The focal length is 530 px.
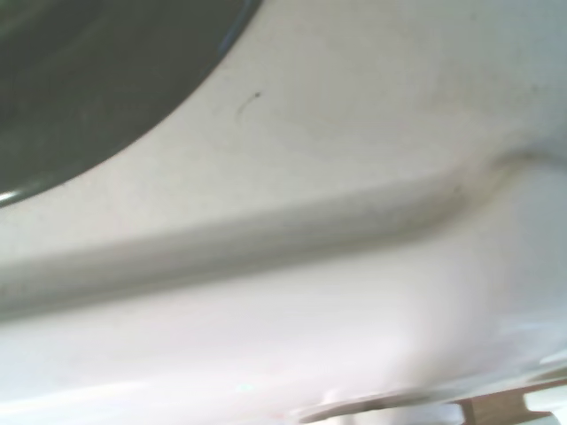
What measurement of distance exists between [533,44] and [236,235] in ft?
0.237

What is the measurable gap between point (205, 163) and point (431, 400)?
0.088m

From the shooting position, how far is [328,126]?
11.0cm

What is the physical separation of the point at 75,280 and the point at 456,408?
106 millimetres

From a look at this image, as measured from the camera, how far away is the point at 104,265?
0.360 feet

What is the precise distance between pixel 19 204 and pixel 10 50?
0.031 meters

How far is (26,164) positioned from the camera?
0.358ft

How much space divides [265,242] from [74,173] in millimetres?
41

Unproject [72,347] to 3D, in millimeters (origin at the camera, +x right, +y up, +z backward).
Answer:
(-41, -25, -101)

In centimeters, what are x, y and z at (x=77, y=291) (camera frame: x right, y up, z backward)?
(-4.2, -1.5, -10.6)

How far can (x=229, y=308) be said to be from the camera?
10.1 centimetres

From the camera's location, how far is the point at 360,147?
0.359 feet

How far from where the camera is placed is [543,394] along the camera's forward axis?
0.526 feet

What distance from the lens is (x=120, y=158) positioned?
0.110 m

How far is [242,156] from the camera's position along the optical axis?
110 millimetres

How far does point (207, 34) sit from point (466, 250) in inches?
2.61

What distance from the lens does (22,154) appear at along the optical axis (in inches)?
4.29

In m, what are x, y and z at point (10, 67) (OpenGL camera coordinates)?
(-0.057, 0.030, -0.108)
